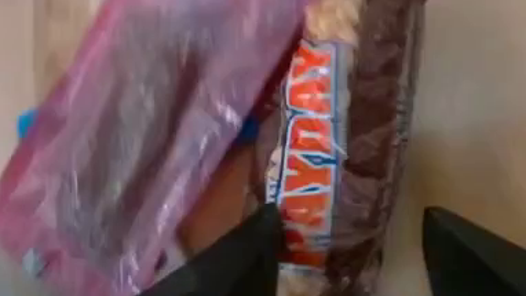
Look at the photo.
Depth to the brown bar at (342, 131), please. Give it in inches. Digits only.
4.0
vertical distance from gripper axis to the brown bar at (342, 131) (end-effector frame) (inches)?
0.9 up
